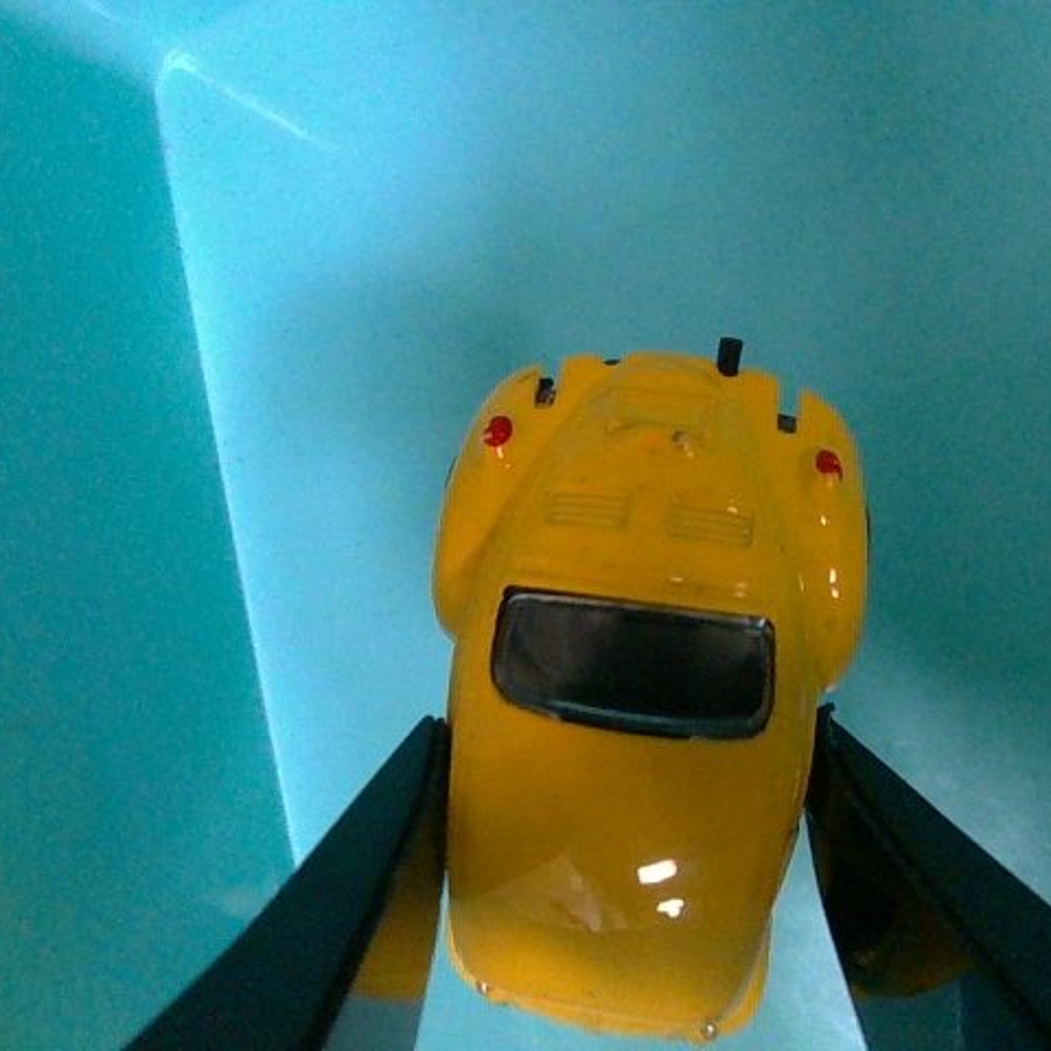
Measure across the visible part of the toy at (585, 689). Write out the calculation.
Physical span ≈ 3.7 cm
Endpoints: (449, 689), (826, 689)
Span in pixels = 826 - 449 = 377 px
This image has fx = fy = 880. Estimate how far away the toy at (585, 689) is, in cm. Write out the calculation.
Distance = focal length × physical span / span in pixels = 880 × 3.7 / 377 = 8.6 cm
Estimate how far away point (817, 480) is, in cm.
8.6
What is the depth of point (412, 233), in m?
0.16
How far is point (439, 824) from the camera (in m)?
0.09
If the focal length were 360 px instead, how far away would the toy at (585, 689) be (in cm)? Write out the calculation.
Distance = focal length × physical span / span in pixels = 360 × 3.7 / 377 = 3.5 cm
